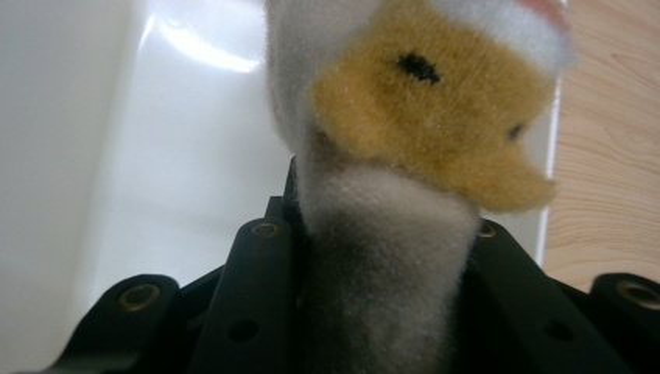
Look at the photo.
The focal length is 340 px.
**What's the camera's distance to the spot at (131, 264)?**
Approximately 184 millimeters.

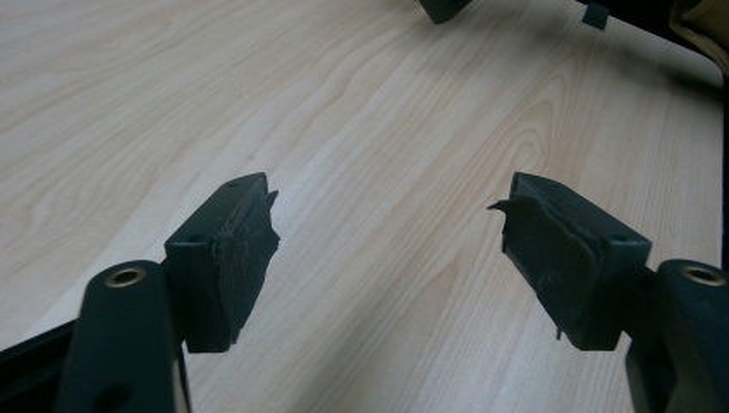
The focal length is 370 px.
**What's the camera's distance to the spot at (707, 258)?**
Approximately 201 millimeters.

